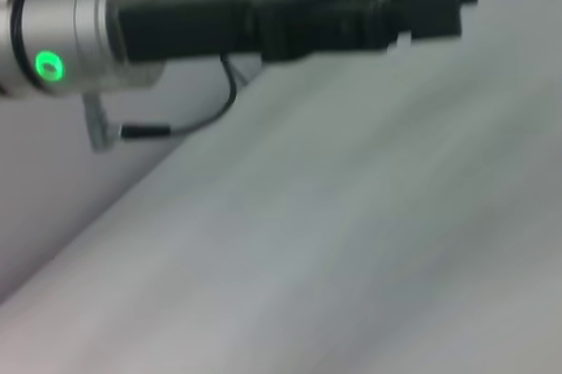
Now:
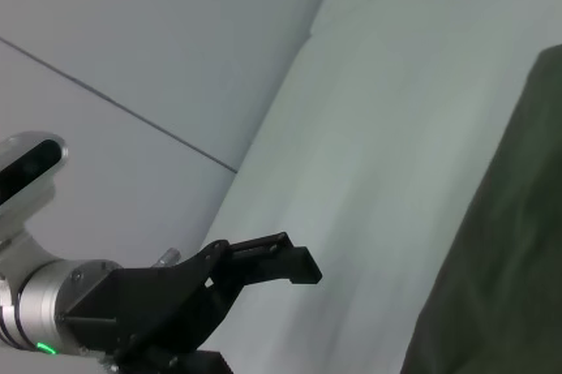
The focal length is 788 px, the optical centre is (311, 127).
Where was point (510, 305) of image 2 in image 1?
out of view
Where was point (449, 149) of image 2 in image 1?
[542, 213]
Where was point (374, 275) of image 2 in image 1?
[368, 335]
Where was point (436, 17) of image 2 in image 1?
out of view
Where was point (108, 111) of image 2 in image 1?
out of view
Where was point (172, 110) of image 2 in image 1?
out of view
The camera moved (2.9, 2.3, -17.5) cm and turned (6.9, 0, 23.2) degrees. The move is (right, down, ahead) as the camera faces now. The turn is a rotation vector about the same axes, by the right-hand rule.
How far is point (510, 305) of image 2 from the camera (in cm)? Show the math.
Match in image 1: out of view, so can't triangulate
Estimated depth ≈ 32.8 cm
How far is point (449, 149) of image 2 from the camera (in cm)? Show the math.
Match in image 1: (542, 213)
Lens distortion: small
Without the rotation = (542, 213) rotated by (-6.9, 0, -23.2) degrees = (580, 208)
Disparity in x = 580 − 449 = 131 px
Pixels from centre = 580 − 311 = 269 px
Depth = (focal length × move right − pixels from centre × move ahead) / disparity = (788 × 2.9 − 269 × (-17.5)) / 131 = (2285.2 − (-4707.5)) / 131 = 6992.7 / 131 = 53.4 cm
